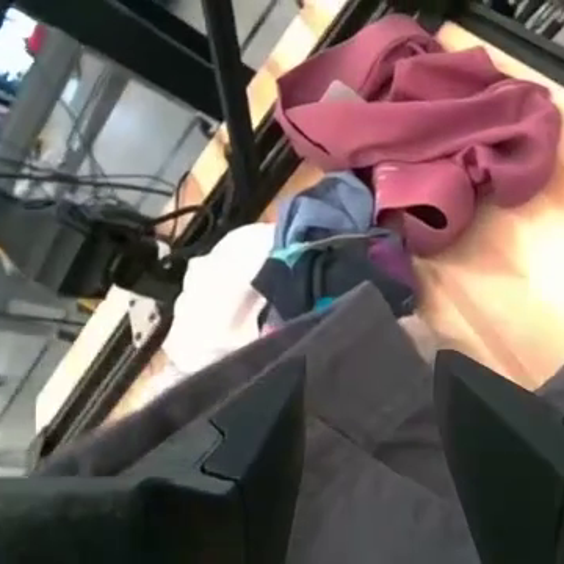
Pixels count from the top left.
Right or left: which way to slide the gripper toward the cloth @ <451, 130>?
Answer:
Right
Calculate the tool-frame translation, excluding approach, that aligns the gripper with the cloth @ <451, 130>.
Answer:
7 centimeters to the right, 4 centimeters up
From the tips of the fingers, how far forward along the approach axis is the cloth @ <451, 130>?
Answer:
About 25 centimeters
